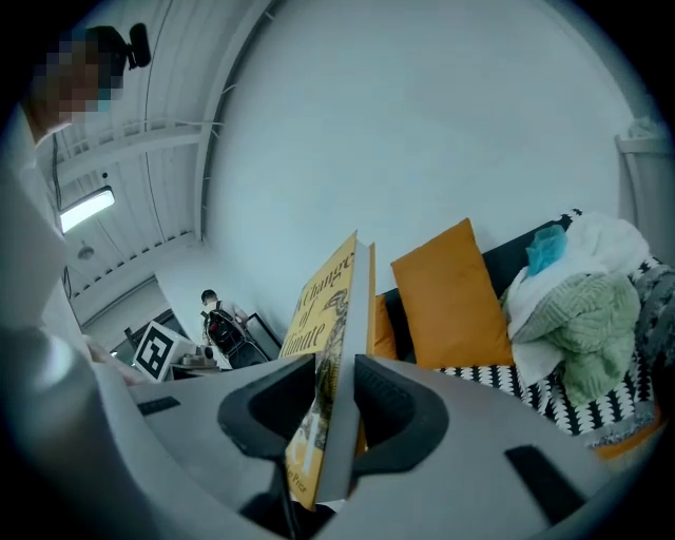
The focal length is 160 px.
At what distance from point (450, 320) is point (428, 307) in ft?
0.305

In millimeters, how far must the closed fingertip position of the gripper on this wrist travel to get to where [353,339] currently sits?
19

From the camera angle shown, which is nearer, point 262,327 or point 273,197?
point 273,197

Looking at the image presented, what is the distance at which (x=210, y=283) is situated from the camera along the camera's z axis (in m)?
1.803

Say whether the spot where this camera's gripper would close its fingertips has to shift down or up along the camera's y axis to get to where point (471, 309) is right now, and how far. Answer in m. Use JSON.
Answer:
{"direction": "down", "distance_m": 0.062}

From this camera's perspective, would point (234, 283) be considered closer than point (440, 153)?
No

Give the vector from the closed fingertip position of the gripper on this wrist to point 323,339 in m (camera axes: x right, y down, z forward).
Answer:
(-0.005, 0.000, 0.016)

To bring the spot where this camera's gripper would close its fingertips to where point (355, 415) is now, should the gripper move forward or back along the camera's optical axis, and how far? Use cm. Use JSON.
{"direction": "back", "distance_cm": 1.9}

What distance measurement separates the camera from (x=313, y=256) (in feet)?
3.371

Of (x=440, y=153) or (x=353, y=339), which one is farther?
(x=440, y=153)

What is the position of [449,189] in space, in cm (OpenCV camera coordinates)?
(42.5, -32.2, 49.5)

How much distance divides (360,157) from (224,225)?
1536mm

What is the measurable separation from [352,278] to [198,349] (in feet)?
0.779

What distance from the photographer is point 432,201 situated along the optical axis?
552 mm

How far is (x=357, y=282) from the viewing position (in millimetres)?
134

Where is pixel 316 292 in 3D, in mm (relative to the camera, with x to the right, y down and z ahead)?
(-23, 20, 164)

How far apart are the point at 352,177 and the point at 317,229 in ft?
1.164

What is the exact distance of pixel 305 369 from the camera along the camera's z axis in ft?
0.303

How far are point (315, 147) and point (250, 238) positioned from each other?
96.2 centimetres

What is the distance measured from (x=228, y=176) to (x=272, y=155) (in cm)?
62.5

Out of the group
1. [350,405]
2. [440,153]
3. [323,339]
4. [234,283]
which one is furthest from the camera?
[234,283]

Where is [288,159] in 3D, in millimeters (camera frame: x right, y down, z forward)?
(-295, -668, 797)

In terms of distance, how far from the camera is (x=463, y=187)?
1.518 ft

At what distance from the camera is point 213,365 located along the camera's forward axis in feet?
0.570

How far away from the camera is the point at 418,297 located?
0.578 metres

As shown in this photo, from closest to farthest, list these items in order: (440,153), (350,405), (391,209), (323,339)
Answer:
(350,405) < (323,339) < (440,153) < (391,209)

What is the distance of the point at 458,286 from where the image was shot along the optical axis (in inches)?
17.89
